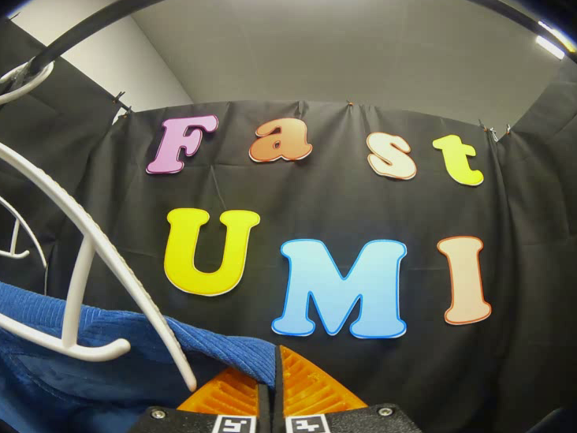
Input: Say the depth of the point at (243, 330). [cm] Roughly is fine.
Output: 65 cm
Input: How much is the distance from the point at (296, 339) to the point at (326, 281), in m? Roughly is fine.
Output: 0.20 m
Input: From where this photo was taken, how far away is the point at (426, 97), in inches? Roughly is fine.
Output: 83 in
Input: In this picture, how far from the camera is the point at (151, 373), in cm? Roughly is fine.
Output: 11 cm
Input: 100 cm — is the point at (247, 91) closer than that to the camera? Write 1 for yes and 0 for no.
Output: 0
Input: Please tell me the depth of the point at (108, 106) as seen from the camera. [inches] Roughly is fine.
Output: 39 in
